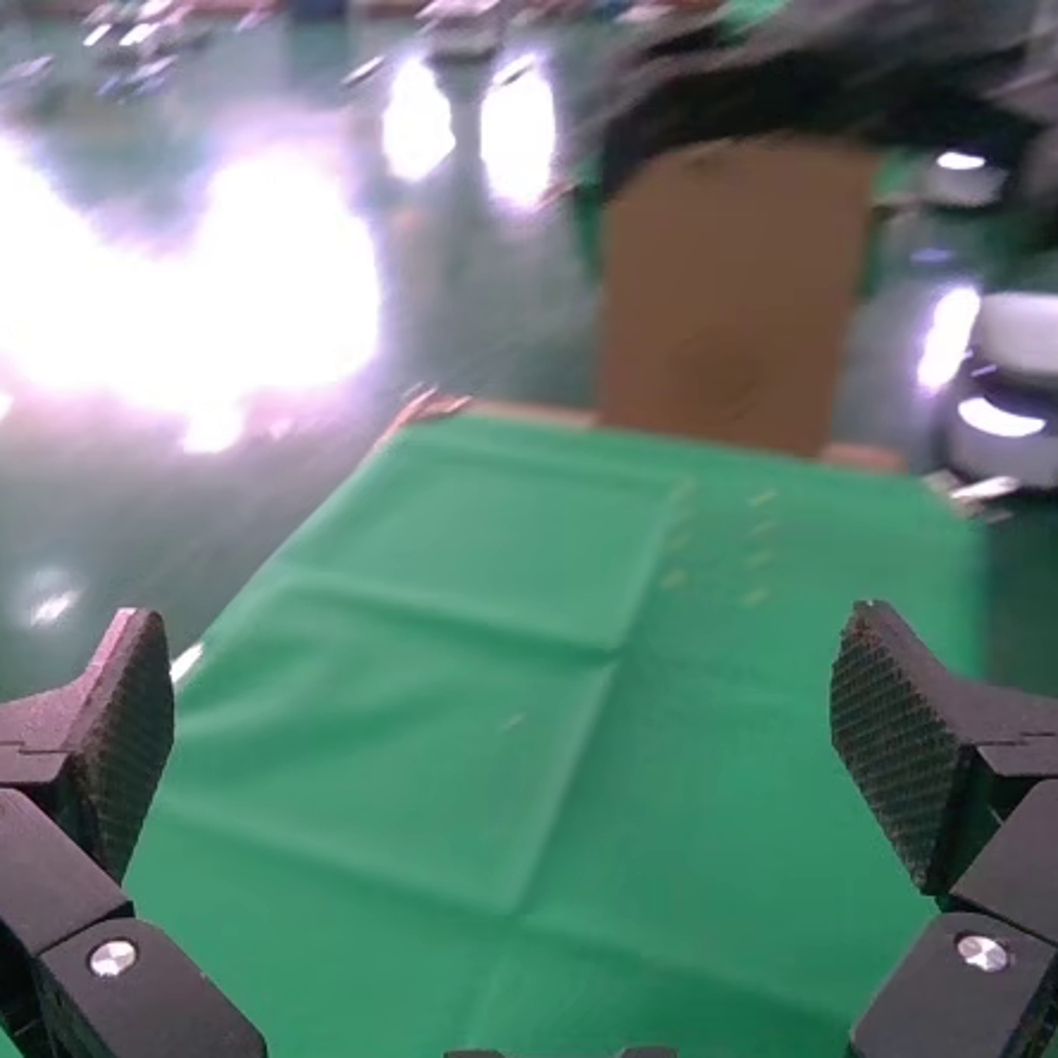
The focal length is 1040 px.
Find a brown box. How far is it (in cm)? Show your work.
Location: (737, 225)
Edges: (603, 265), (855, 304)
Apparent size = sqrt((855 - 603)^2 + (304 - 265)^2) = 255 px
True size ≈ 36.7 cm
Distance = focal length * true size / apparent size = 1040 * 36.7 / 255 = 149.7 cm
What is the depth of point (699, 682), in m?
0.805
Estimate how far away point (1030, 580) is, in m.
1.862
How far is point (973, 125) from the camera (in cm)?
29.0
